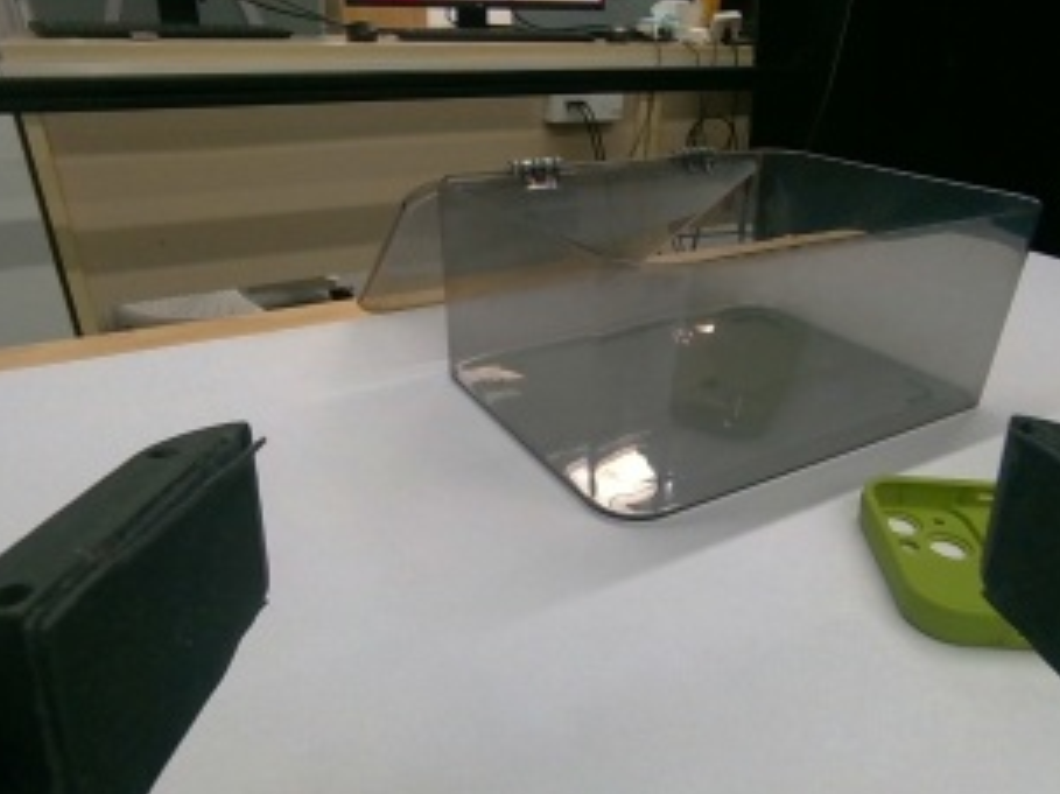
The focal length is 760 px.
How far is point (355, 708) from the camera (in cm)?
19.9
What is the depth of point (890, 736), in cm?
19.3
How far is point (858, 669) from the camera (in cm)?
21.4
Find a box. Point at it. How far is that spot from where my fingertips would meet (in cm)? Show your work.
Where the fingertips would meet: pixel (614, 445), depth: about 11.2 cm
Box: pixel (725, 313), depth: about 25.1 cm
Ahead = object depth - fingertip depth = 25.1 - 11.2 = 13.9 cm
Right of the fingertips: about 5.0 cm
Down from the fingertips: about -3.6 cm
Distance = sqrt(ahead^2 + right^2 + down^2) = sqrt(13.9^2 + 5.0^2 + (-3.6)^2) = 15.2 cm
